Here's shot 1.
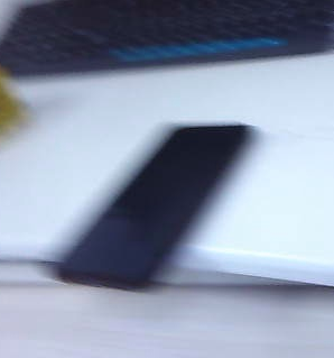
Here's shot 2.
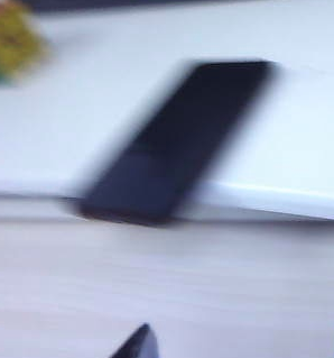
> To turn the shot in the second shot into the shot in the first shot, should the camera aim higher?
yes
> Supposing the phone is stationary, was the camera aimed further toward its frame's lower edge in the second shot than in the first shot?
yes
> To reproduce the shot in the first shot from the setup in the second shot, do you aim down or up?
up
